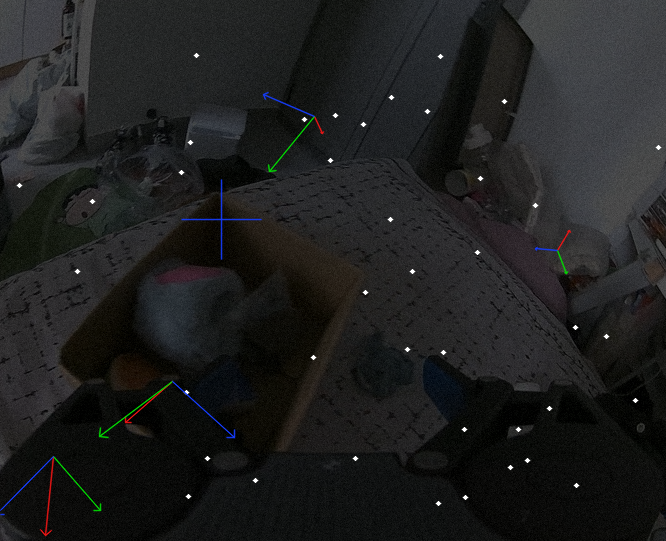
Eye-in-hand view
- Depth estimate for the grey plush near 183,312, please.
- I'd say 21.2 cm.
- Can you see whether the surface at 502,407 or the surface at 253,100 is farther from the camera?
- Farther: the surface at 253,100
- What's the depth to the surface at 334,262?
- It's roughly 28.8 cm from the lens.
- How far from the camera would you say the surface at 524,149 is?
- Around 60.3 cm.
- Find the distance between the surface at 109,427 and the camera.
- Roughly 6.0 cm.
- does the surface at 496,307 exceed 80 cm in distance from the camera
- nope
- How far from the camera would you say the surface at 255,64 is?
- It's about 121.7 cm away.
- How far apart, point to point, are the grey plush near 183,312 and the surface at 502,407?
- Best guess: 19.8 cm.
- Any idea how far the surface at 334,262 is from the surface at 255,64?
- Estimated: 130.5 cm.
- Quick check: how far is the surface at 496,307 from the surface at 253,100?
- About 135.6 cm apart.
